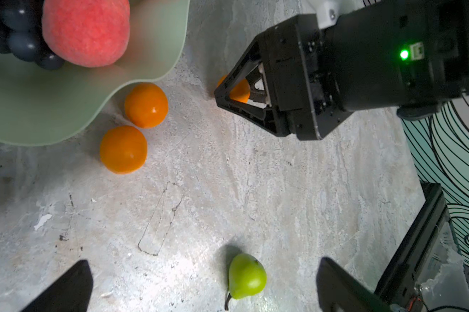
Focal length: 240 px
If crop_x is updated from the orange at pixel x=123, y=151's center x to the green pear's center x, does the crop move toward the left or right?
Right.

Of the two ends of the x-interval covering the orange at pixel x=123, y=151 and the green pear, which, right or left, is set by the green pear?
Right.

